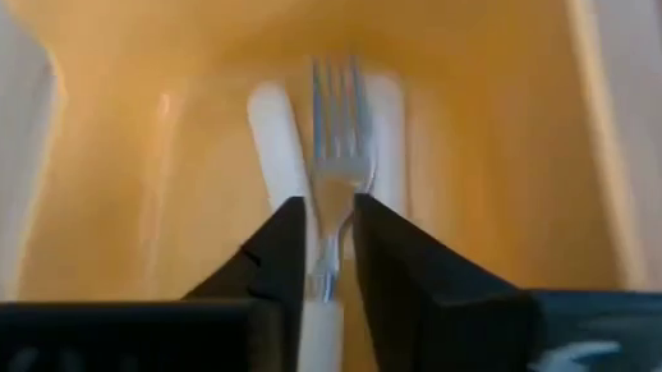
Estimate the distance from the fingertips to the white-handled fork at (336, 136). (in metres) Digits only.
0.040

